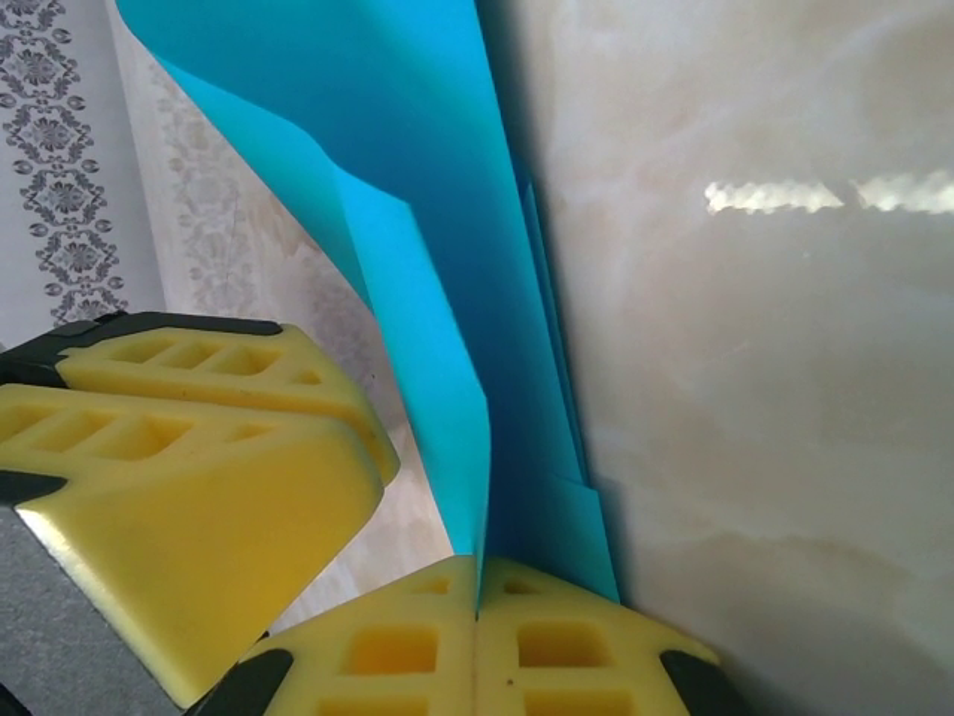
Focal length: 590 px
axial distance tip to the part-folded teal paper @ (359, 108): 0.036 m
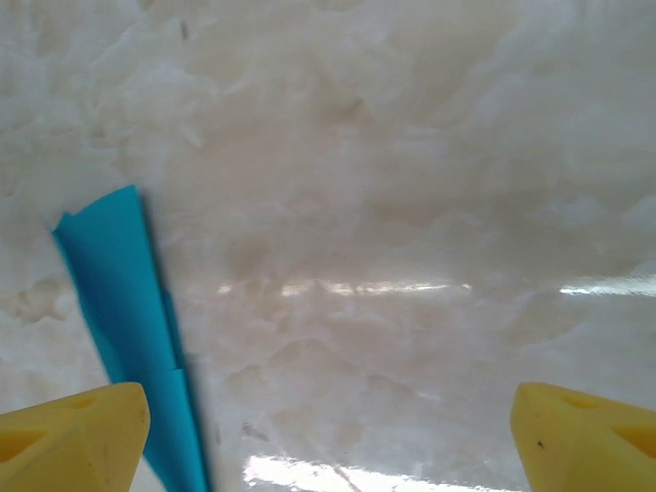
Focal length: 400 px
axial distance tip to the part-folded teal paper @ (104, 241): 0.134 m
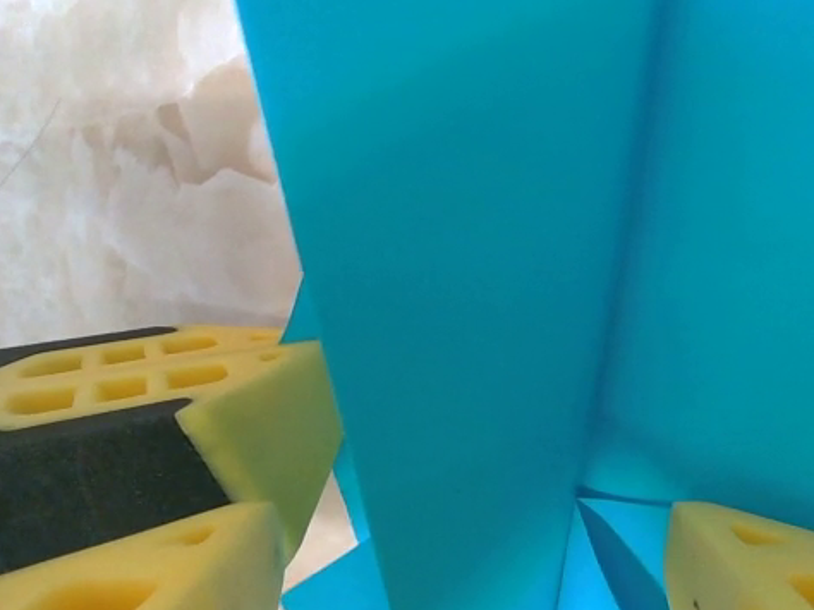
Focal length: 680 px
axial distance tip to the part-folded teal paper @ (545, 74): 0.031 m
